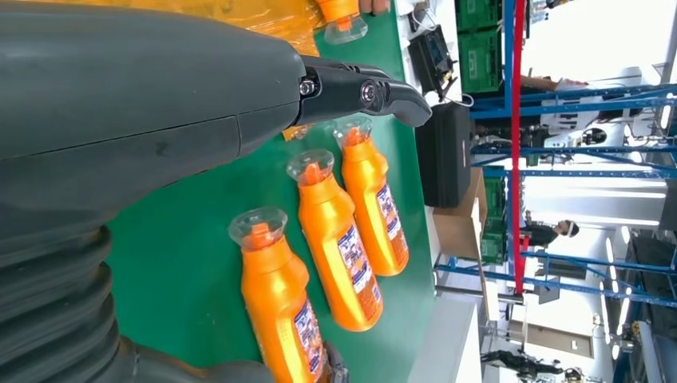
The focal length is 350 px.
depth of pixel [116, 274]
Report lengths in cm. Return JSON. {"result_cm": 28.4}
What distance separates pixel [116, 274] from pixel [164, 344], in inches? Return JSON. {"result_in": 3.3}
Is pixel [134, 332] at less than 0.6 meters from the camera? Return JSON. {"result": true}
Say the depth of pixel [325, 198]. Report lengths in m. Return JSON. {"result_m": 0.432}
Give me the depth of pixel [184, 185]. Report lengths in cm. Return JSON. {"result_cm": 33.4}
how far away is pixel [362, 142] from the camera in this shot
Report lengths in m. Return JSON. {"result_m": 0.510}
